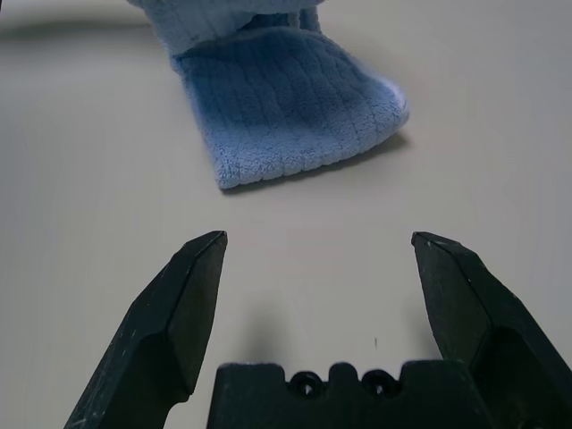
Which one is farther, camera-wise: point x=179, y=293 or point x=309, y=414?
point x=179, y=293
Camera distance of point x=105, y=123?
22.9 centimetres
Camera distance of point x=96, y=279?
16.4 centimetres
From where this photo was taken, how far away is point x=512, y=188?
21.0 centimetres
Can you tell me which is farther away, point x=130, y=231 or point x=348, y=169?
point x=348, y=169
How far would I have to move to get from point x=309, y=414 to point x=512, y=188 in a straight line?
21.0 centimetres
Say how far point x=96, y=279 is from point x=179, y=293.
10.2 centimetres
